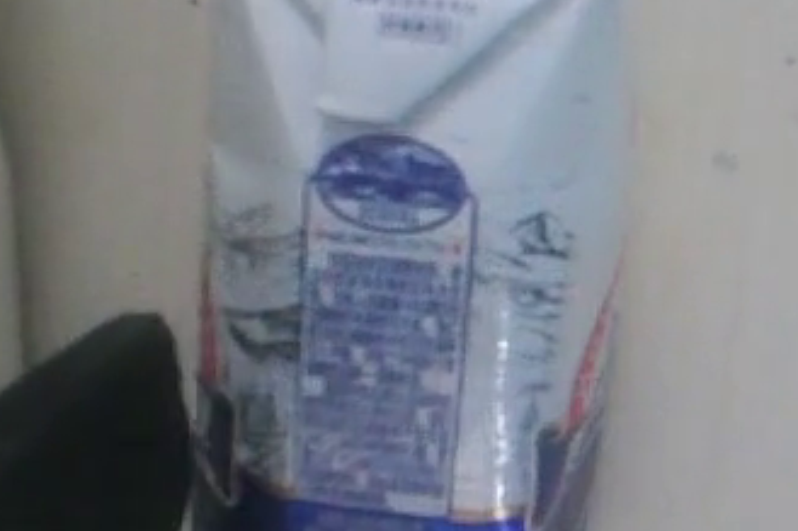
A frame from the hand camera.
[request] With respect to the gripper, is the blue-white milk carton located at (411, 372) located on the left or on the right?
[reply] left
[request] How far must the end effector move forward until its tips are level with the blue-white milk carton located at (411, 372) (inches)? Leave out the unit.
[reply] 0.5
